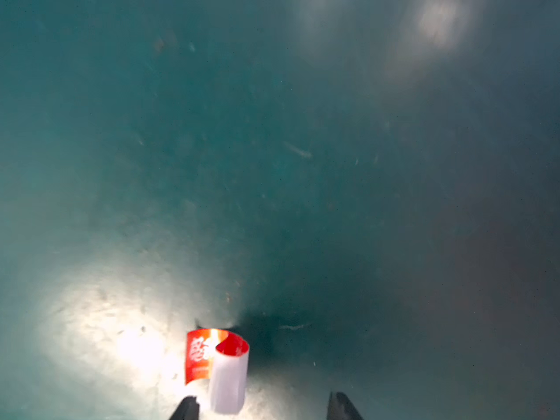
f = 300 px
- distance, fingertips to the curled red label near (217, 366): 1 inch
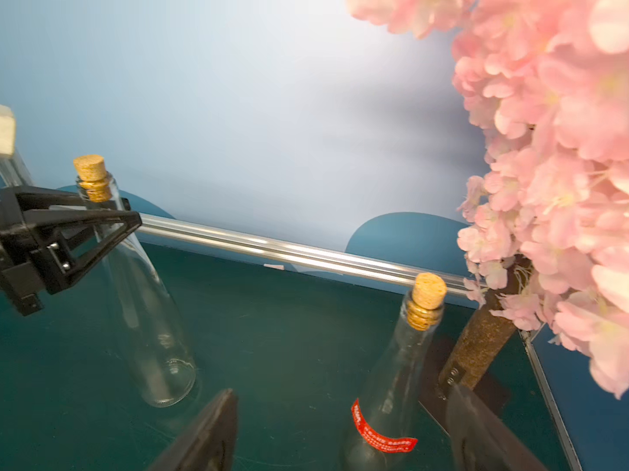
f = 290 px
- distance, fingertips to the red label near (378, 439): 9 inches
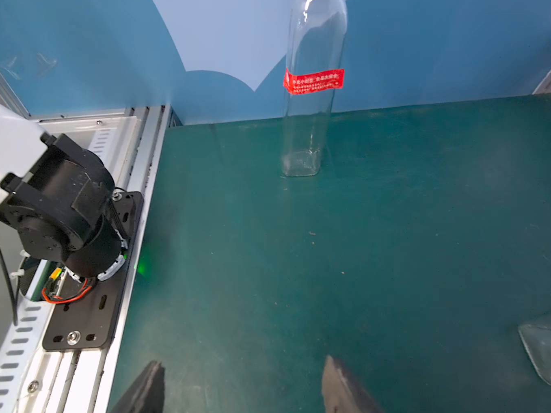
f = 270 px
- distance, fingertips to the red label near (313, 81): 12 inches
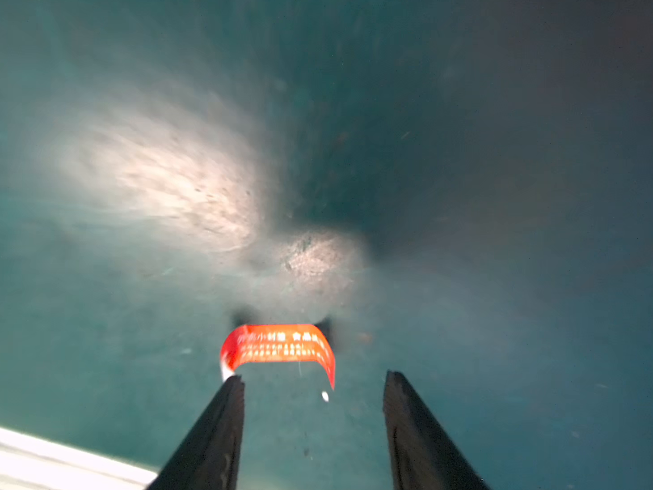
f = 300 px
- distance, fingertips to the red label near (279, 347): 2 inches
